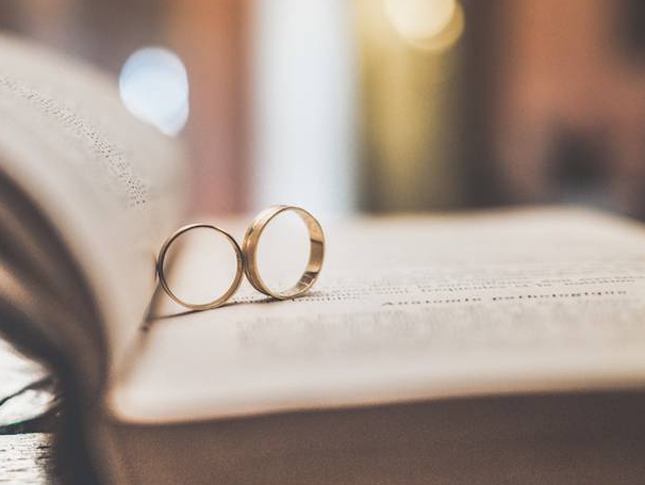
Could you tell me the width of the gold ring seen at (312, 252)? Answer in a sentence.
Measured across, the gold ring seen at (312, 252) comes to 0.8 inches.
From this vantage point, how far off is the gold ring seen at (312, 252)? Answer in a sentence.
The estimated depth of the gold ring seen at (312, 252) from the camera is 9.6 inches.
